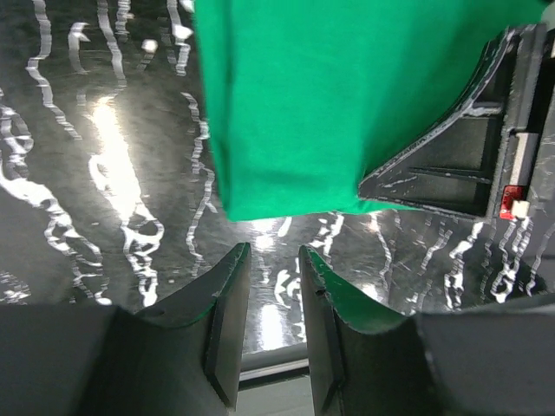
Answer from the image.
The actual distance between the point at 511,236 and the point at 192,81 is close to 32 centimeters.
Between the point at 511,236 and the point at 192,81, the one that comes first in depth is the point at 192,81.
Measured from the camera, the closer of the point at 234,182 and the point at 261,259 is the point at 234,182.
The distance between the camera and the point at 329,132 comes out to 23 centimeters.
